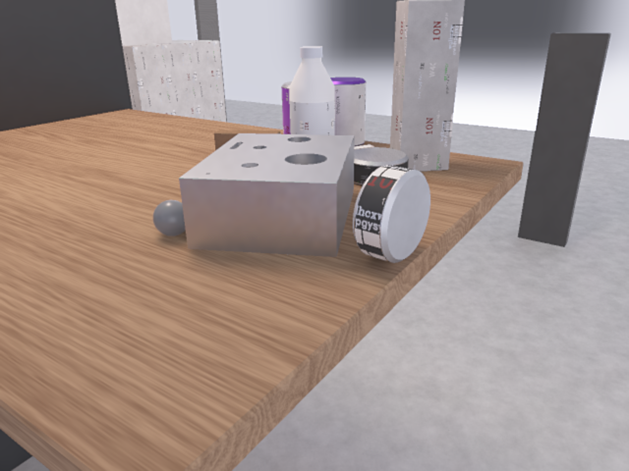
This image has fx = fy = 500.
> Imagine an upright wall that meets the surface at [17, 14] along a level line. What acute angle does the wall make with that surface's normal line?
90°.
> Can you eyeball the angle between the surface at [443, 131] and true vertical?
0°.
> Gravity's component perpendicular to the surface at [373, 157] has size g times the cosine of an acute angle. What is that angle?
1°.
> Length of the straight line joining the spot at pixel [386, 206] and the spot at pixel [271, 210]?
11.1 cm.
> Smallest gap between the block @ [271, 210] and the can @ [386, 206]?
2.1 cm.
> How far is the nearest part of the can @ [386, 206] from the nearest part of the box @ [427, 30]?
23.2 cm.
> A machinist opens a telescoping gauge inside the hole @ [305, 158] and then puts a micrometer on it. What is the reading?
4.4 cm.
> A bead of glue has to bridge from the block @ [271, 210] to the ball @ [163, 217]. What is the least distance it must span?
0.9 cm.
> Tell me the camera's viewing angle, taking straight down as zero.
66°.
